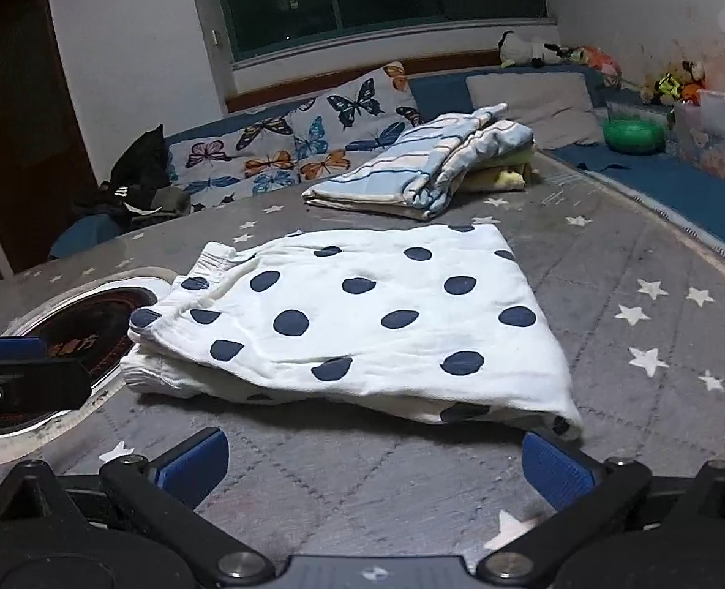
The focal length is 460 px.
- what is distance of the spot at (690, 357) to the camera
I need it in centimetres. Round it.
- Looks like 21cm.
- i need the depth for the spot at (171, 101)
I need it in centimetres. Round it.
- Looks like 196cm.
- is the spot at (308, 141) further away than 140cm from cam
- Yep
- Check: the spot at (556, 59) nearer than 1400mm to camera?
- Nope
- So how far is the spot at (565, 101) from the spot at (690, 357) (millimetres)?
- Somewhere around 1967mm.
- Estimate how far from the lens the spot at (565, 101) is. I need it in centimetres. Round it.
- It's roughly 180cm from the lens.
